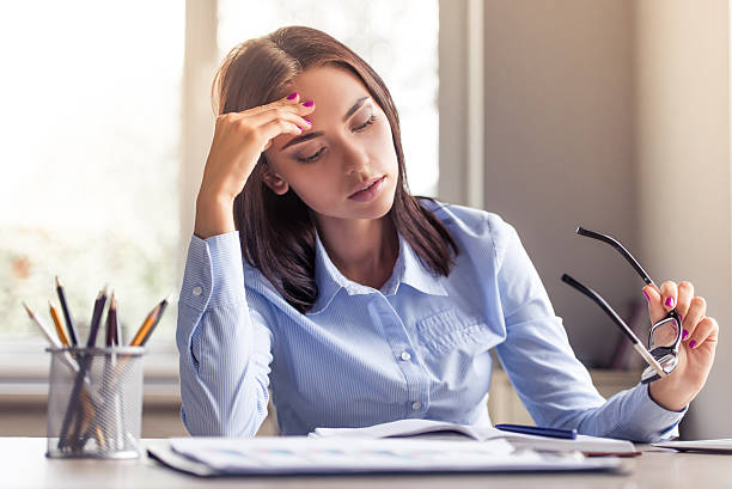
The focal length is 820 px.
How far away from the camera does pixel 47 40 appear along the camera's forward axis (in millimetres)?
2686

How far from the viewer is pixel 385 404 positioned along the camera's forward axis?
129 cm

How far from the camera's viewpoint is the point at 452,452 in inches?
26.2

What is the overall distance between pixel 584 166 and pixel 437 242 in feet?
4.03

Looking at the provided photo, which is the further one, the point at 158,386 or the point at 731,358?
the point at 158,386

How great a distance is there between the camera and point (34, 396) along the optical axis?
2.34 metres

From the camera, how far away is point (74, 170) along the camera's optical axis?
8.77ft

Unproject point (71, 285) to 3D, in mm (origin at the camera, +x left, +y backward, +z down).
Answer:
(945, -2629, 130)

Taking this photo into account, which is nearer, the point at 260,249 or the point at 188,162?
the point at 260,249

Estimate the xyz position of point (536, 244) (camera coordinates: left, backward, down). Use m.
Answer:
(-0.52, -2.48, 0.00)

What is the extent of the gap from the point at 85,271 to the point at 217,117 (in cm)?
147

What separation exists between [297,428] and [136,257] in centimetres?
145

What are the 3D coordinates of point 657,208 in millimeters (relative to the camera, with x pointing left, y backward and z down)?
(-850, -2393, -105)

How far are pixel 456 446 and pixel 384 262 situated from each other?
0.79 metres

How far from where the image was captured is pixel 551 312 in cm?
143

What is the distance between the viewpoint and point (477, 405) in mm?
1372

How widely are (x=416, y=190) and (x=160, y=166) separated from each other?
84cm

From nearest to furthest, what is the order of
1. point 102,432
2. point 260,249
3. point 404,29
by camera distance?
1. point 102,432
2. point 260,249
3. point 404,29

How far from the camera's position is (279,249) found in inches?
57.0

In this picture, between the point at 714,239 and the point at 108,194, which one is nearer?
the point at 714,239

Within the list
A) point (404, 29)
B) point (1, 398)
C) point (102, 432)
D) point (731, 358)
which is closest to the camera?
point (102, 432)

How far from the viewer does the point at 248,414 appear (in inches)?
45.8

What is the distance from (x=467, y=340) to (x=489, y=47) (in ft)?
4.63
